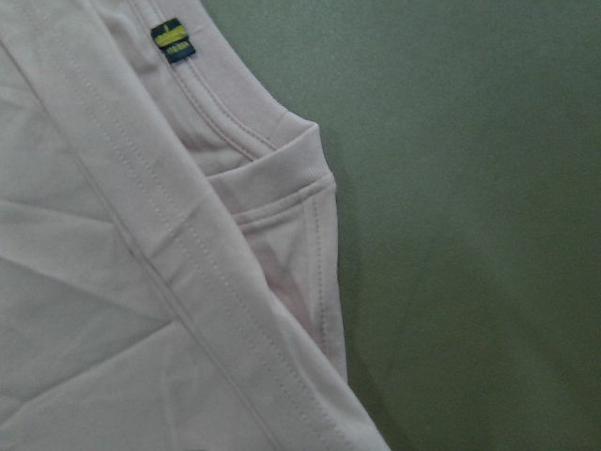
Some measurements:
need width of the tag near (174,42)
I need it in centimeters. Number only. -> 1.2
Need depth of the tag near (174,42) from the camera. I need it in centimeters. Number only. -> 16.5
